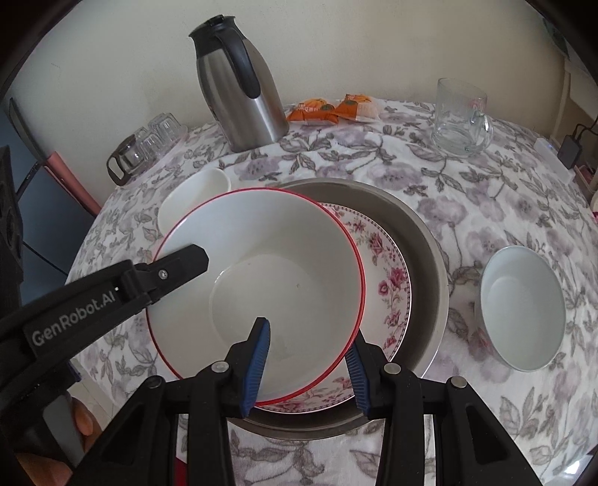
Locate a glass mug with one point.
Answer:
[459,116]

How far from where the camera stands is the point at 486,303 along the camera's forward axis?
0.159m

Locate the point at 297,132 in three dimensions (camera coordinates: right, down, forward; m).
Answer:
(-0.011, -0.250, 0.387)

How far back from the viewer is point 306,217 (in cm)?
13.6

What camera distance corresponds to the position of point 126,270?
66mm

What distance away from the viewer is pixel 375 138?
12.35 inches

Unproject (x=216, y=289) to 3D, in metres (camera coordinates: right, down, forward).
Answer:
(-0.064, 0.018, 0.160)

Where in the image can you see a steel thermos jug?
(239, 85)

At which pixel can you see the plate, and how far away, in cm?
(388, 276), 17.3 cm

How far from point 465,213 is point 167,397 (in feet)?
1.053

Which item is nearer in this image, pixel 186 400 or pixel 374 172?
pixel 186 400

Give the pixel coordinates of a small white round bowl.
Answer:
(523,309)

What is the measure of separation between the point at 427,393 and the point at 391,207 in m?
0.163

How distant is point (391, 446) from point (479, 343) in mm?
190

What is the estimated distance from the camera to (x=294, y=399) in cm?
14.1

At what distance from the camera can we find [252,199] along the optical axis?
0.140 metres

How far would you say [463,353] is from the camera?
0.164 meters

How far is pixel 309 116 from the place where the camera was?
0.362 meters

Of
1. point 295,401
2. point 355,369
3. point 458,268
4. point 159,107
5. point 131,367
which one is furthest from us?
point 159,107

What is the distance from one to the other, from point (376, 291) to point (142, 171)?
65.3 centimetres

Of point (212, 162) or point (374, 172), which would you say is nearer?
point (374, 172)
